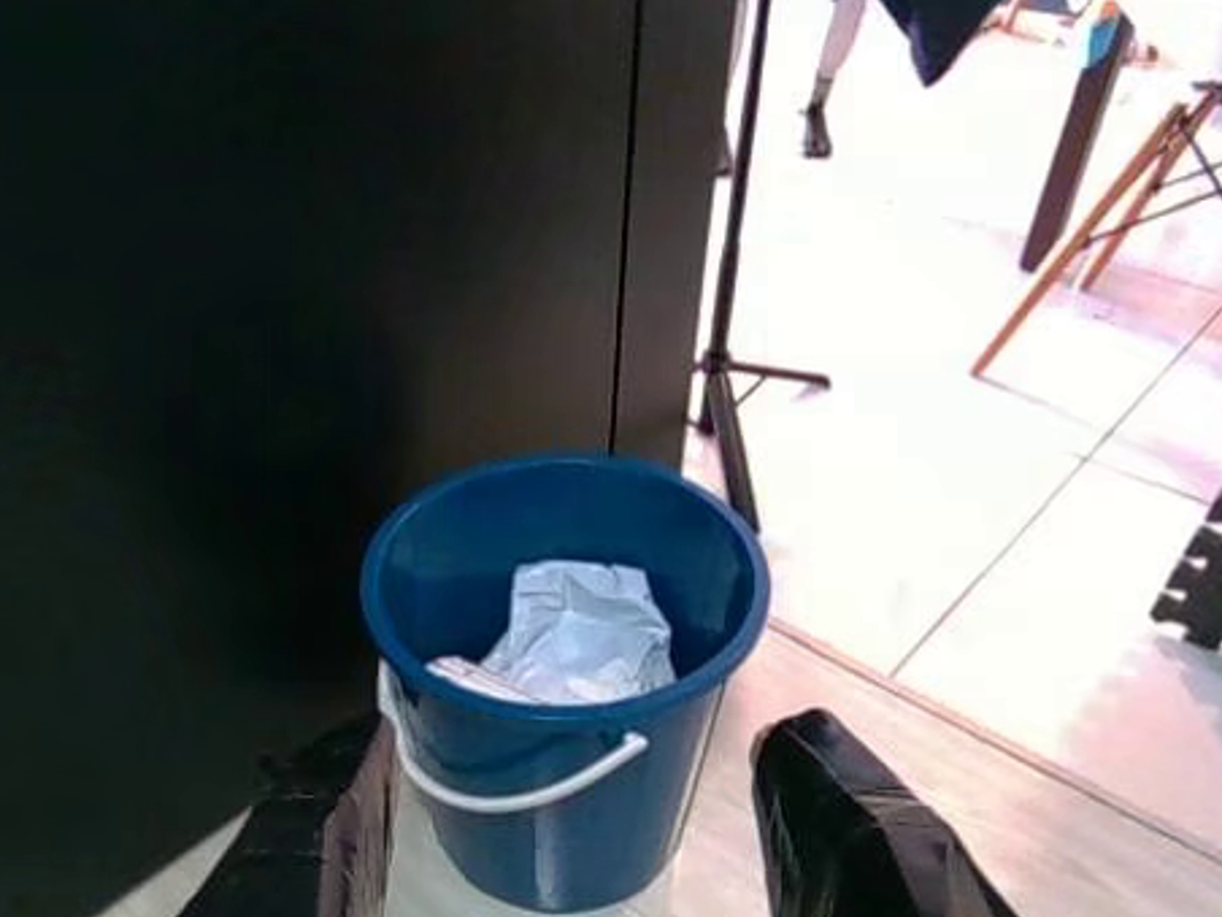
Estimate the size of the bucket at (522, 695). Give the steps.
Physical size ≈ 35.0 cm
Opposite edges: (456, 863), (616, 458)
Apparent size = sqrt((616 - 456)^2 + (863 - 458)^2) = 435 px
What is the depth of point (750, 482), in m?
1.26
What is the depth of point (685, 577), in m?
0.88
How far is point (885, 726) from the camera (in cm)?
102.0
